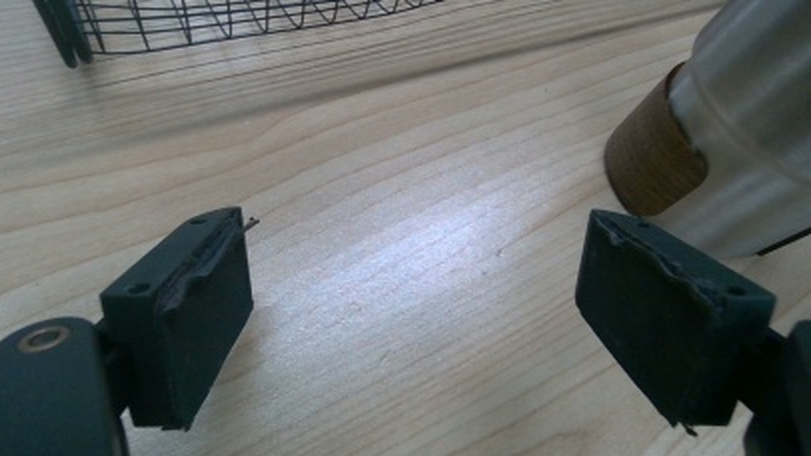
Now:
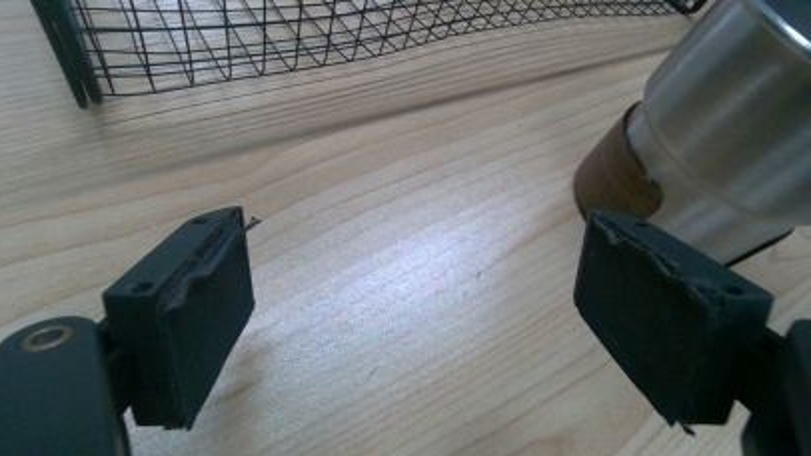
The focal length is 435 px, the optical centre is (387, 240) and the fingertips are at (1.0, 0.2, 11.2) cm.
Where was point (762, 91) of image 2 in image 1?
out of view
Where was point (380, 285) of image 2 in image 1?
[392, 262]
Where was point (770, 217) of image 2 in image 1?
out of view
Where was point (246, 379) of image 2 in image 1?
[246, 362]
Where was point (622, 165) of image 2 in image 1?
[662, 133]
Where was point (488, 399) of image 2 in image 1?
[508, 386]
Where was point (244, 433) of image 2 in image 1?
[243, 419]
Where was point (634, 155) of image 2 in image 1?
[677, 121]
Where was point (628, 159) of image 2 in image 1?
[669, 126]
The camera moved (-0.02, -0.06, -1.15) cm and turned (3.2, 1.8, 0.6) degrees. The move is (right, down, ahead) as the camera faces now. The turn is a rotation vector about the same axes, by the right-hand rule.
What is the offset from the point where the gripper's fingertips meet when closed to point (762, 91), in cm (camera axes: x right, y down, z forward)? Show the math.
In image 1: out of view, so can't triangulate
Depth by eye ≈ 10.8 cm
Right of the camera = (x − centre x) × depth ÷ focal length = (762 − 387) × 10.8 ÷ 435 = 9.3 cm
Down from the camera = (y − centre y) × depth ÷ focal length = (91 − 240) × 10.8 ÷ 435 = -3.7 cm
Offset = (right, down, depth) − fingertips = (9.3, -3.7, 10.8) − (1.0, 0.2, 11.2) = (8.3, -3.9, -0.4) cm
Between the fingers? no
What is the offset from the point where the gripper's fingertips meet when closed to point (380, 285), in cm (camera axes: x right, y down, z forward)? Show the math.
In image 1: (392, 262)
Lens distortion: small
With the camera's turn undone = (392, 262) rotated by (-3.2, -1.8, -0.6) degrees = (379, 286)
Parallax in x = 379 − 380 = -1 px, too small to triangulate
Depth by eye ≈ 14.0 cm
Right of the camera = (x − centre x) × depth ÷ focal length = (380 − 387) × 14.0 ÷ 435 = -0.2 cm
Down from the camera = (y − centre y) × depth ÷ focal length = (285 − 240) × 14.0 ÷ 435 = 1.4 cm
Offset = (right, down, depth) − fingertips = (-0.2, 1.4, 14.0) − (1.0, 0.2, 11.2) = (-1.2, 1.2, 2.8) cm
Between the fingers? no
